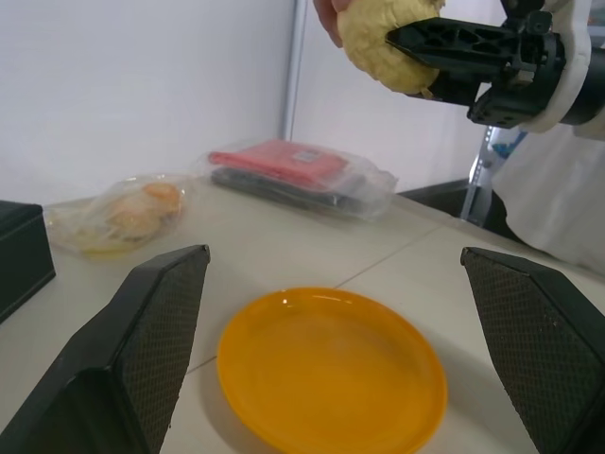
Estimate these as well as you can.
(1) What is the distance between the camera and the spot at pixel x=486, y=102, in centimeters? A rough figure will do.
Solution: 24 cm.
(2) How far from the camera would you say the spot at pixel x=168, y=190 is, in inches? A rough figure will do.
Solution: 22 in.
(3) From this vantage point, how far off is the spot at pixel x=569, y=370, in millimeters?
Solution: 63 mm.
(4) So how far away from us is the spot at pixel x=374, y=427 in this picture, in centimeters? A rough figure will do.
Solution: 28 cm.
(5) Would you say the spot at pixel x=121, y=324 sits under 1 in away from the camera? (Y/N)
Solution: N.
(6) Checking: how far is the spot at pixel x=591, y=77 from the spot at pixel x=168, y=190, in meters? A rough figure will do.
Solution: 0.51 m.
